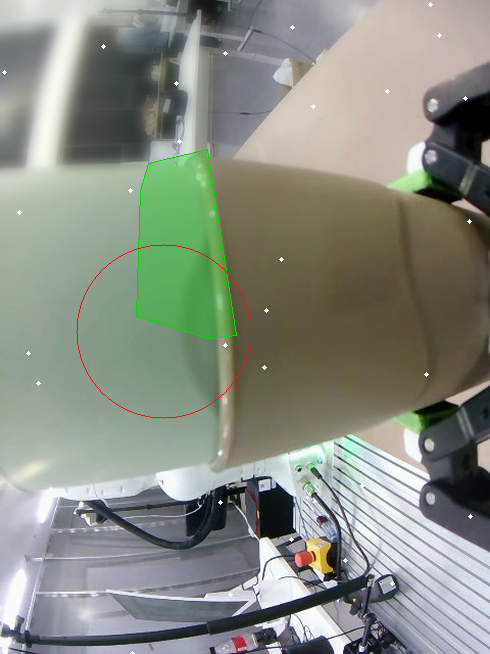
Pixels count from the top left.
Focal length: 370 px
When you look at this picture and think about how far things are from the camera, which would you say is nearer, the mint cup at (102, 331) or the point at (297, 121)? The mint cup at (102, 331).
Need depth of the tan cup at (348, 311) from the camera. Roughly 2.6 inches.
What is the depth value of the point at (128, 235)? Roughly 2.2 inches.
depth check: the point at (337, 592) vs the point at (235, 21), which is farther The point at (235, 21).
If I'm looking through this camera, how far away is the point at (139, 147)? Roughly 220.9 inches.
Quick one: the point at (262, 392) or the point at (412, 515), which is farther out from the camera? The point at (412, 515).
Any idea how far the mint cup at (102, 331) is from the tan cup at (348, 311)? Roughly 1.7 inches.
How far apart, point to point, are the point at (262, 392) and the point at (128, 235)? Roughly 1.4 inches.
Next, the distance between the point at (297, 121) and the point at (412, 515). Roughly 29.2 inches.
